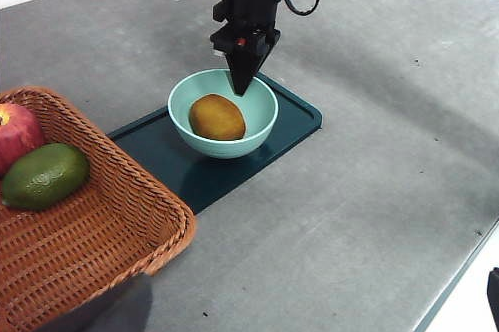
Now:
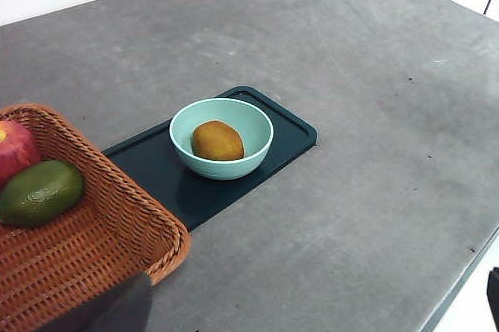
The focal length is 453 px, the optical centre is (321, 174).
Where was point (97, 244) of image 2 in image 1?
[103, 227]
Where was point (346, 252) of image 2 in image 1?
[352, 235]
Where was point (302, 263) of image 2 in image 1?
[308, 246]
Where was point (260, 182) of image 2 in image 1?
[265, 165]
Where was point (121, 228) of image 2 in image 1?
[127, 211]
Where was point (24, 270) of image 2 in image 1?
[31, 253]
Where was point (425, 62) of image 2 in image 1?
[431, 44]
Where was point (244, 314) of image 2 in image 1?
[251, 296]
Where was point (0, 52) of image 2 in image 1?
[2, 35]
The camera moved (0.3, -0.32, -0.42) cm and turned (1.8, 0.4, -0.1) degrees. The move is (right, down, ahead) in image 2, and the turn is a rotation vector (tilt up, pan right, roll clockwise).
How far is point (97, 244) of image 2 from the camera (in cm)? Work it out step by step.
Same point in image 1: (103, 227)
Lens distortion: small
Corrected for the turn = (103, 227) rotated by (-1.8, -0.4, 0.1) degrees = (98, 241)
Parallax in y = 241 - 244 = -3 px, too small to triangulate
Depth by eye: about 46.3 cm
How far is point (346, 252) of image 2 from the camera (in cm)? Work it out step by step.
Same point in image 1: (352, 235)
Lens distortion: small
Corrected for the turn = (352, 235) rotated by (-1.8, -0.4, 0.1) degrees = (349, 250)
Parallax in x = 349 - 346 = 3 px, too small to triangulate
Depth by eye: about 51.1 cm
